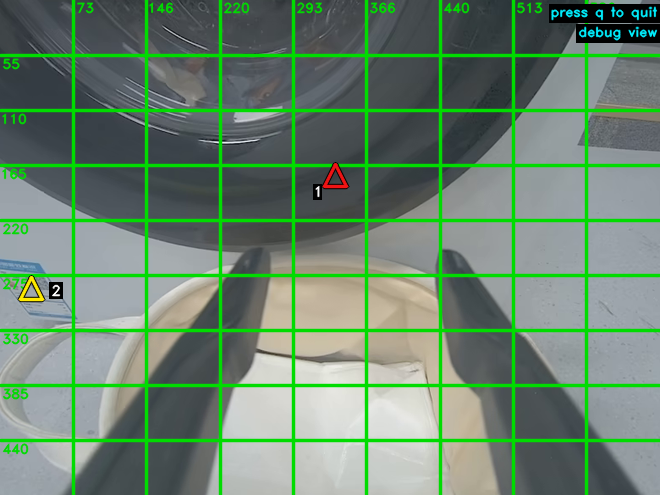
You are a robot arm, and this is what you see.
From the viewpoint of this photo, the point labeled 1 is 32.5 centimetres away.
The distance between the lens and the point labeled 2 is 51.8 centimetres.
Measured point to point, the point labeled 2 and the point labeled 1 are 41.9 centimetres apart.
